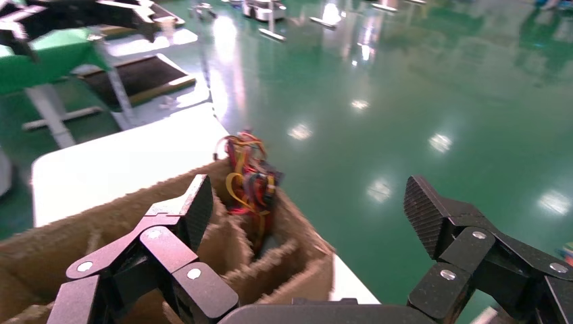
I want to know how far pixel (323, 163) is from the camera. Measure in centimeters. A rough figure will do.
Maybe 178cm.

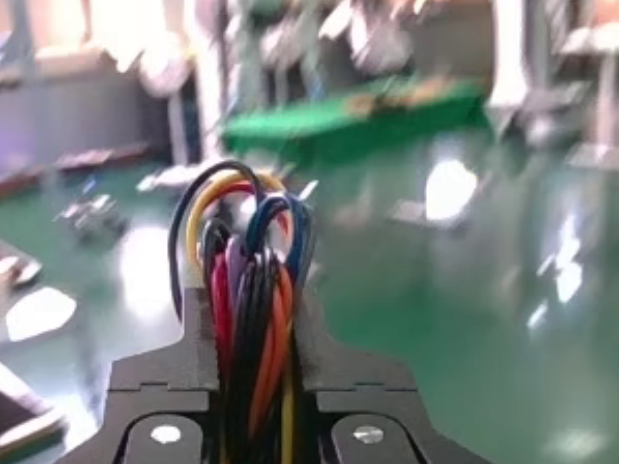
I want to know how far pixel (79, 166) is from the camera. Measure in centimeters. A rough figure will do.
Maybe 498cm.

